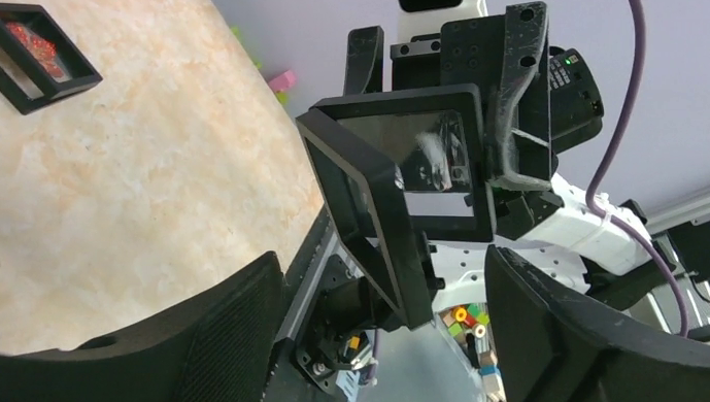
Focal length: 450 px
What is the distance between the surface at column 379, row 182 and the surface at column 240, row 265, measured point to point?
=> ~37.7 cm
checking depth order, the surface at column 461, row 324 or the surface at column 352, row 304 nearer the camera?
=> the surface at column 352, row 304
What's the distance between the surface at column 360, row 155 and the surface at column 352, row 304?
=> ~40.6 cm
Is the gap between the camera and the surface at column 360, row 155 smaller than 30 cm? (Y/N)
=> Y
